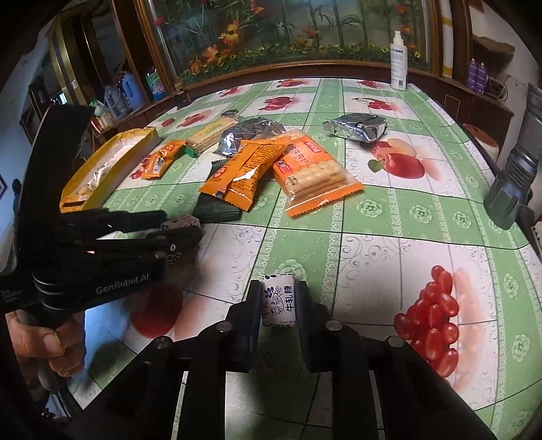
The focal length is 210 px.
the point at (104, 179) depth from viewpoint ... 0.267 m
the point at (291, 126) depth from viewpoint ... 0.285 m
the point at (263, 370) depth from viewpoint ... 0.105 m
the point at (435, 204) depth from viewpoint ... 0.153 m
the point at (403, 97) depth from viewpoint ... 0.337 m
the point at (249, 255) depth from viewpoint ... 0.158 m
